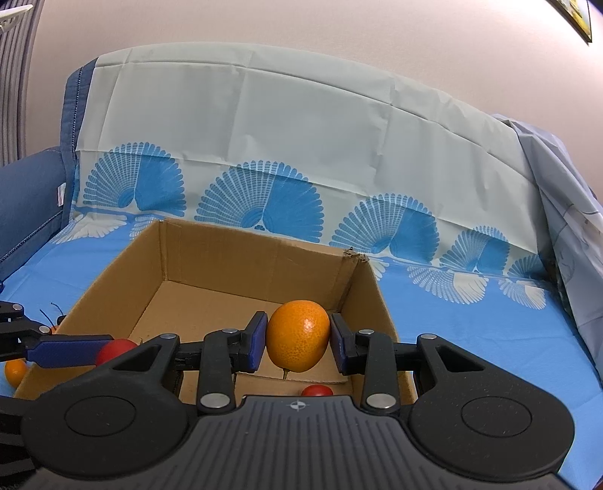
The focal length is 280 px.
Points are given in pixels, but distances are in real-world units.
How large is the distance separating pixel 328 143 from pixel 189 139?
29.2cm

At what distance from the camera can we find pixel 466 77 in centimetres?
61.1

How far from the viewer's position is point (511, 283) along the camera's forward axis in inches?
24.95

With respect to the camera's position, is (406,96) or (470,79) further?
(470,79)

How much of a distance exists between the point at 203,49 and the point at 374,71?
382mm

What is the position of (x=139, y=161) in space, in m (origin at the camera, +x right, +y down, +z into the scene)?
(-0.346, -0.201, 0.521)

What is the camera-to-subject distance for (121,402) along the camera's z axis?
0.048m

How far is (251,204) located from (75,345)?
49.4cm

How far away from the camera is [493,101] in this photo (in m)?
0.638

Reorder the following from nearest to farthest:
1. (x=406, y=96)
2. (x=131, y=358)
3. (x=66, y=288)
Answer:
(x=131, y=358) → (x=66, y=288) → (x=406, y=96)

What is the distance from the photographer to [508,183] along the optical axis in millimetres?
610

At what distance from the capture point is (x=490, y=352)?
40.1 centimetres

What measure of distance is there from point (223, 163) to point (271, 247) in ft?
0.928

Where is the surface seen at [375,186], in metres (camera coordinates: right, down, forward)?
(0.170, -0.148, 0.593)

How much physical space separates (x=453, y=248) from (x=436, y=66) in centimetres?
52.4

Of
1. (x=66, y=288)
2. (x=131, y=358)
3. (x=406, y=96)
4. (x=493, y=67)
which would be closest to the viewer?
(x=131, y=358)

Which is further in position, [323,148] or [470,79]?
[470,79]

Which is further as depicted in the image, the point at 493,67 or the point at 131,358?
the point at 493,67

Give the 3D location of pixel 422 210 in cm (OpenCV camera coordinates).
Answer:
(29.0, -10.3, 61.1)

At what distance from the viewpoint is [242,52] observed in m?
0.482

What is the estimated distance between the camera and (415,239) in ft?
2.083

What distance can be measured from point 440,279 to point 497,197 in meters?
0.306

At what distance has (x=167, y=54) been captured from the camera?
45.9 cm
